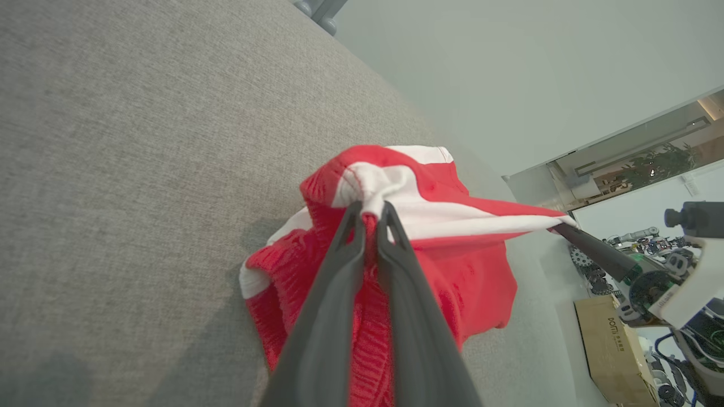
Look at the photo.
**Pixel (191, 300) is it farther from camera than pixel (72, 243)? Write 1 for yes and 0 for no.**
1

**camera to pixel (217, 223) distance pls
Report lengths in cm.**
13.5 centimeters

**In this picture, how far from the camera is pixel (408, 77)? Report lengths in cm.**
72.8 centimeters

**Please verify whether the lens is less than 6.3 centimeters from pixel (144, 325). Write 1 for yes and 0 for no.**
0

